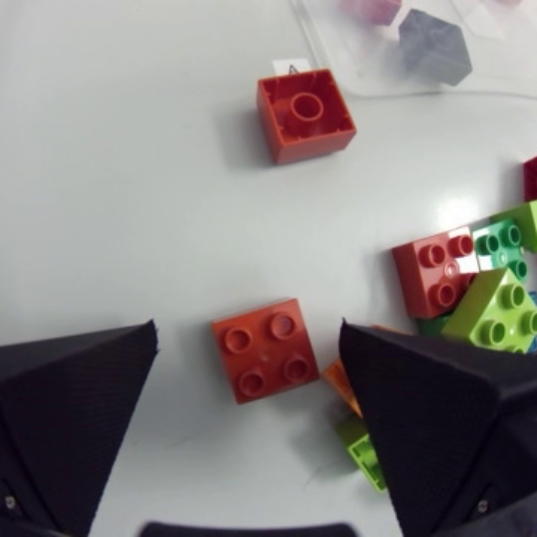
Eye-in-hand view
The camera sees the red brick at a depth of 112 millimeters.
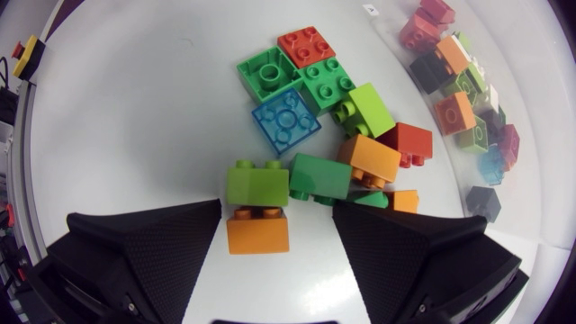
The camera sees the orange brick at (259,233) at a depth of 97 millimeters.
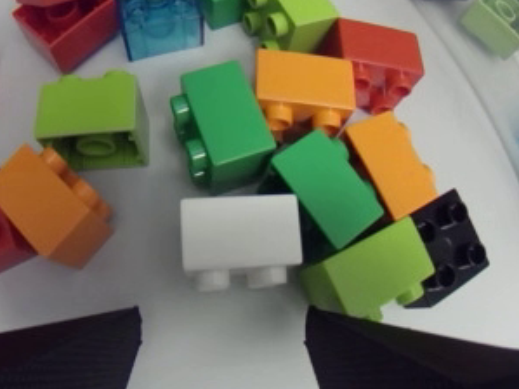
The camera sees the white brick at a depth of 103 millimeters.
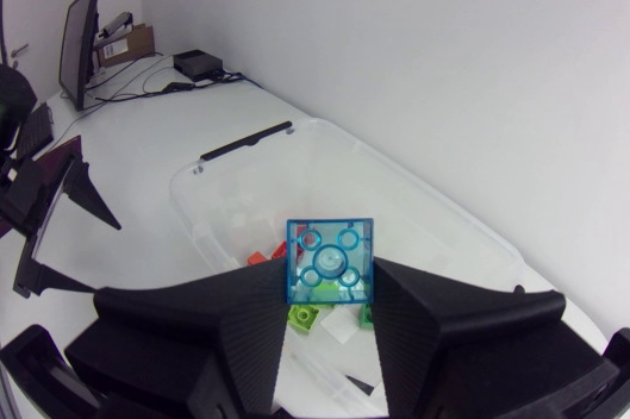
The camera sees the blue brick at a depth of 92 millimeters.
